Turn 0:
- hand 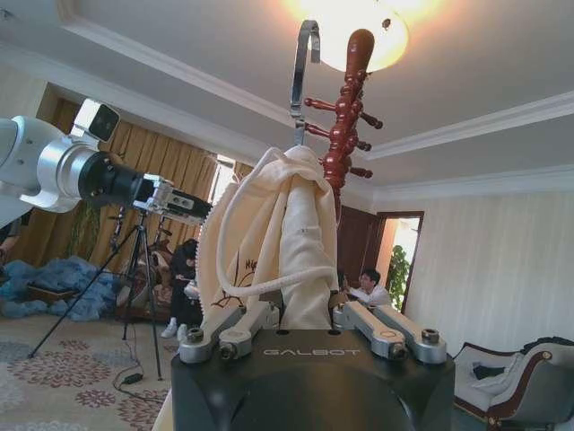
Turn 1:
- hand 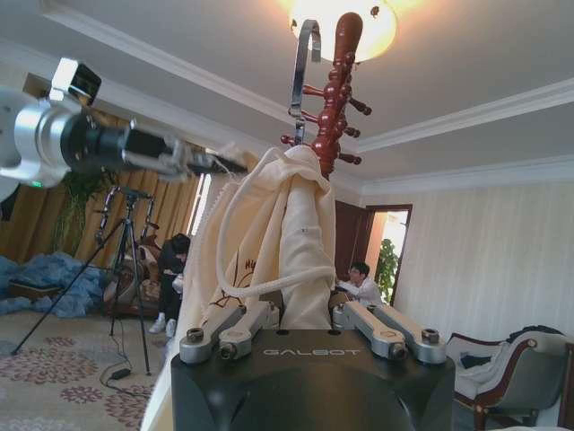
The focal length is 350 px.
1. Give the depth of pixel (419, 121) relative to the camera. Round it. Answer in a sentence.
That's 12 feet.
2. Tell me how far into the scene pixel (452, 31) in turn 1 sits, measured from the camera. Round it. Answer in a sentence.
The depth is 7 feet.
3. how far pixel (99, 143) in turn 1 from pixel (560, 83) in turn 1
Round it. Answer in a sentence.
My estimate is 10 feet.
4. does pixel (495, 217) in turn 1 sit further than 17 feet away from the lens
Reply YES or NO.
NO
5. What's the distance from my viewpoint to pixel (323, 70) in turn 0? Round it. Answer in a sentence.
The depth is 10 feet.
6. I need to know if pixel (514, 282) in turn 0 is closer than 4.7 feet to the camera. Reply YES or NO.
NO
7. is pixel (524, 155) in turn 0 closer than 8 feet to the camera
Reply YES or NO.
NO
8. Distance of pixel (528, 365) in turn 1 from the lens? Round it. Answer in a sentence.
Its depth is about 8 feet.
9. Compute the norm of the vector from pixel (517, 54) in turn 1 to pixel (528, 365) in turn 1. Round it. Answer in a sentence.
It's about 7 feet.
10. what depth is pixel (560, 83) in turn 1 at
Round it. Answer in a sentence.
It's roughly 8 feet from the lens.
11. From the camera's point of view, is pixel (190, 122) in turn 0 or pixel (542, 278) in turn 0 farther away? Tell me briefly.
Pixel (190, 122) in turn 0, by depth.
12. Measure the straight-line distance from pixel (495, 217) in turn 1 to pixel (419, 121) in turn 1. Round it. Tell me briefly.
~4 feet
